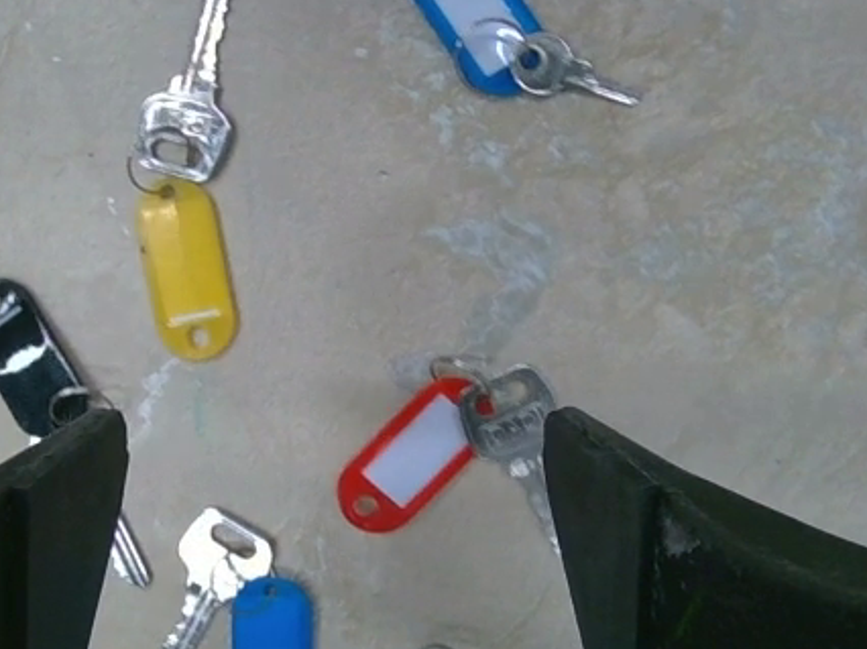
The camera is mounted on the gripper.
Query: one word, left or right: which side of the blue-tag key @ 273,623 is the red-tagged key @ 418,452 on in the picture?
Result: Right.
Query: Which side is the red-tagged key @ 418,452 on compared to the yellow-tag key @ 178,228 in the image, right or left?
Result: Right.
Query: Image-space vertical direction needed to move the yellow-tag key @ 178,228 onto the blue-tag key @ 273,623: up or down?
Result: Down.
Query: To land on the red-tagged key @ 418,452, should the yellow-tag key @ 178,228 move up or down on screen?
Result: Down.
